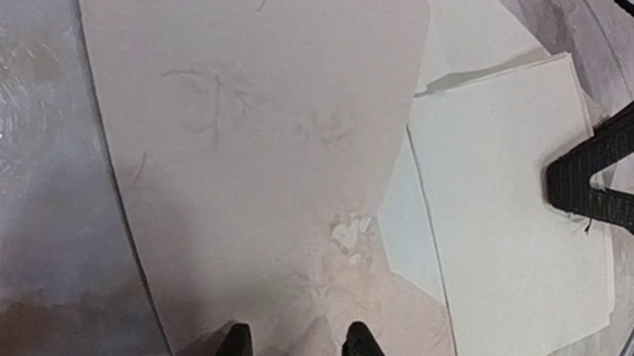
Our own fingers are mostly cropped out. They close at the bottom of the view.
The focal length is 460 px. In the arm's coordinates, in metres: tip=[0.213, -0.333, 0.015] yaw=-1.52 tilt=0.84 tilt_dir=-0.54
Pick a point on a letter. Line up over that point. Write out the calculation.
Letter: at (514, 229)
Spot straight below the gripper: (278, 332)
Gap right in the picture ≈ 0.084 m
Gap up in the picture ≈ 0.019 m
Picture right, in the arm's axes = (cos(yaw), sin(yaw)) = (cos(-1.52), sin(-1.52)) = (0.051, -0.999)
Picture up, in the arm's axes = (-sin(yaw), cos(yaw)) = (0.999, 0.051)
Move = gap right × picture right + gap up × picture up = 0.084 × (0.051, -0.999) + 0.019 × (0.999, 0.051) = (0.023, -0.083) m
Goal = tip + move = (0.213, -0.333) + (0.023, -0.083) = (0.236, -0.416) m
Distance to move = √(0.023² + (-0.083)²) = 0.086 m
Lined up already (within 0.02 m)? 0.086 ≥ 0.02, so no
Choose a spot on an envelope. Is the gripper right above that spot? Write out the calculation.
Envelope: at (252, 98)
Spot straight below the gripper: (278, 332)
Gap right in the picture ≈ -0.006 m
Gap up in the picture ≈ 0.056 m
Picture right, in the arm's axes = (cos(yaw), sin(yaw)) = (cos(-1.52), sin(-1.52)) = (0.051, -0.999)
Picture up, in the arm's axes = (-sin(yaw), cos(yaw)) = (0.999, 0.051)
Move = gap right × picture right + gap up × picture up = -0.006 × (0.051, -0.999) + 0.056 × (0.999, 0.051) = (0.056, 0.009) m
Goal = tip + move = (0.213, -0.333) + (0.056, 0.009) = (0.269, -0.324) m
Distance to move = √(0.056² + 0.009²) = 0.057 m
Lined up (within 0.02 m)? 0.057 ≥ 0.02, so no
